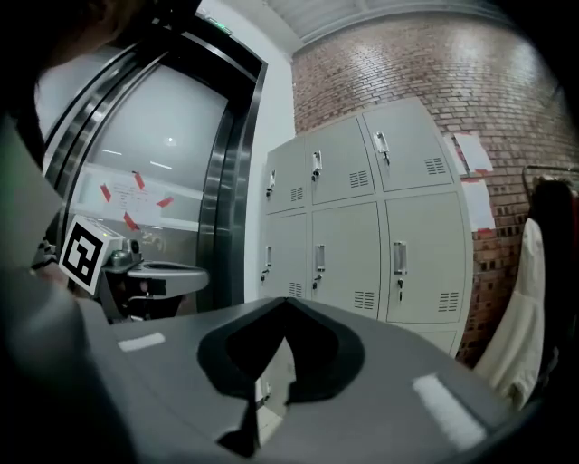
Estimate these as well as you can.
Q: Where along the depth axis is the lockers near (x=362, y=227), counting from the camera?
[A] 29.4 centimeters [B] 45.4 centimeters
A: [B]
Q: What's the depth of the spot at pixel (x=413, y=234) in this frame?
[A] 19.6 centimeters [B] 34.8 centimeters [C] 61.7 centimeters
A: [B]
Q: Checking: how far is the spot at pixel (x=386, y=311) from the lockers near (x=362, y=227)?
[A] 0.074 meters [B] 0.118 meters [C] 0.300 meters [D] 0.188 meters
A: [C]
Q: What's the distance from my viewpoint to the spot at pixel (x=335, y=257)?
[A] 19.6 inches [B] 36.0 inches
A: [A]
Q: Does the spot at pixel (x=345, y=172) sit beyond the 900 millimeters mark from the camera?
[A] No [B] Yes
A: [A]
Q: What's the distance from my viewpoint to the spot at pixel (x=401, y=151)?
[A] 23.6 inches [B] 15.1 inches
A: [B]
